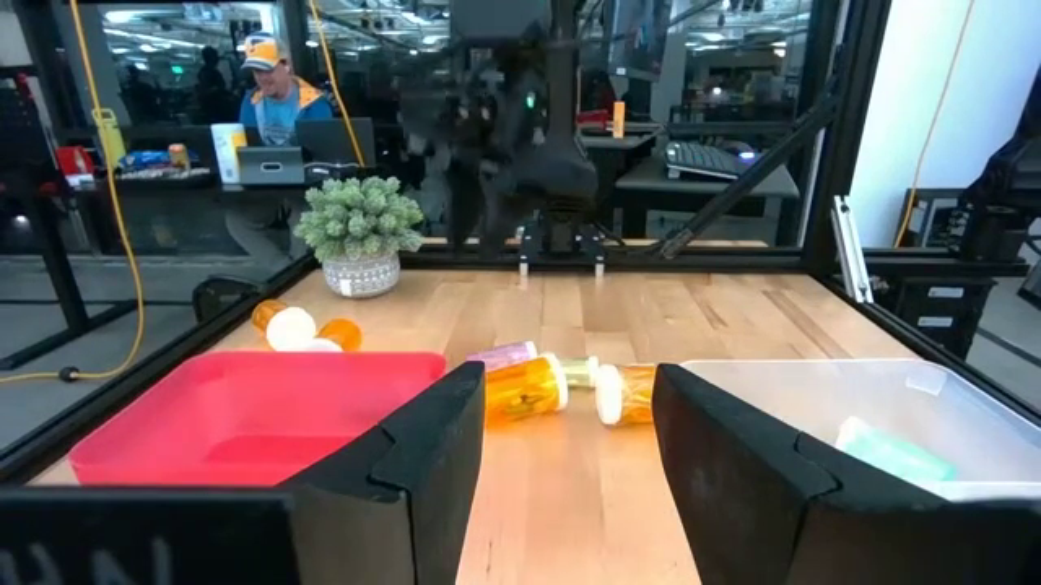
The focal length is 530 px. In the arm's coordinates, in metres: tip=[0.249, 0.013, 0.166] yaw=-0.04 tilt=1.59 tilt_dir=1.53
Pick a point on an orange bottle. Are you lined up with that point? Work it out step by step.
Orange bottle: pixel (526, 387)
Spot straight below the gripper: below the image
Offset right in the image ≈ -0.010 m
Offset up in the image ≈ 0.265 m
Image right, in the arm's axes = (cos(yaw), sin(yaw)) = (cos(-0.04), sin(-0.04)) = (0.999, -0.040)
Image up, in the arm's axes = (-sin(yaw), cos(yaw)) = (0.040, 0.999)
Move = offset right × image right + offset up × image up = -0.010 × (0.999, -0.040) + 0.265 × (0.040, 0.999) = (0.001, 0.265) m
Goal = tip + move = (0.249, 0.013) + (0.001, 0.265) = (0.250, 0.278) m
Length of the move = √(0.001² + 0.265²) = 0.265 m
Lined up (within 0.02 m)? 0.265 ≥ 0.02, so no
